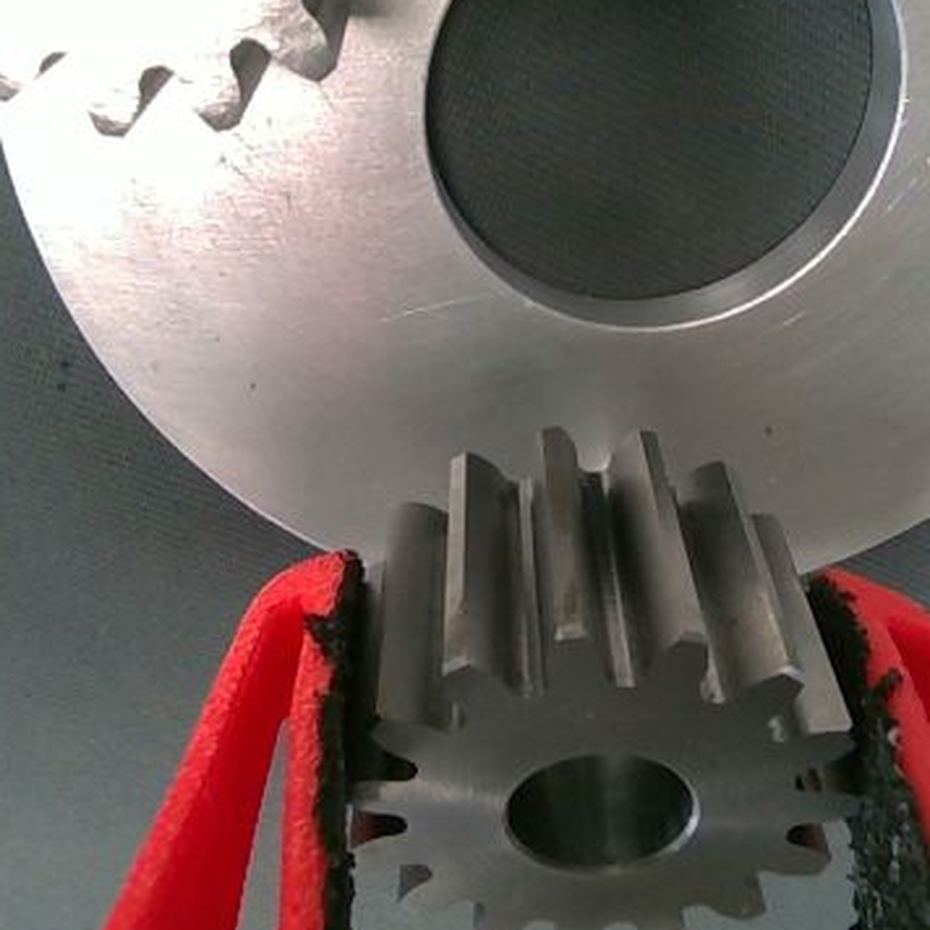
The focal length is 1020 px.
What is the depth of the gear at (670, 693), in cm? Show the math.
Actual size: about 3.6 cm
Edges: (370, 685), (842, 698)
Apparent size = sqrt((842 - 370)^2 + (698 - 685)^2) = 472 px
Distance from the camera = focal length * actual size / apparent size = 1020 * 3.6 / 472 = 7.8 cm
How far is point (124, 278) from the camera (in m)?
0.11
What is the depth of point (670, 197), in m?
0.12
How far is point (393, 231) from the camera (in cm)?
11.0
